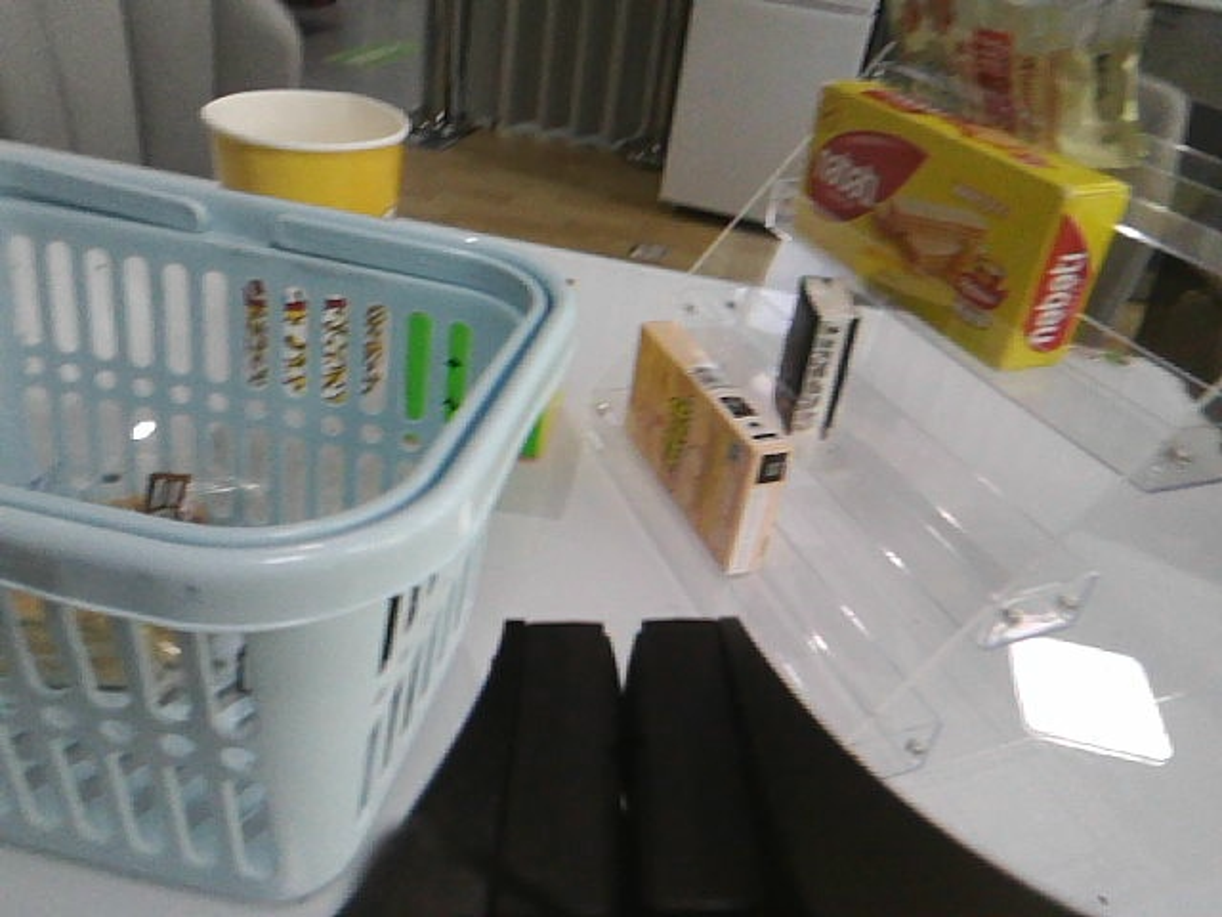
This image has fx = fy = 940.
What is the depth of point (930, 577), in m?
0.544
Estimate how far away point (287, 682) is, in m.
0.263
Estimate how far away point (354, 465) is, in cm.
44.9
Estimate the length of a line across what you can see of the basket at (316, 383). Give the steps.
True size: about 26.8 cm
Edges: (155, 878), (293, 205)
Apparent size = sqrt((293 - 155)^2 + (878 - 205)^2) = 687 px
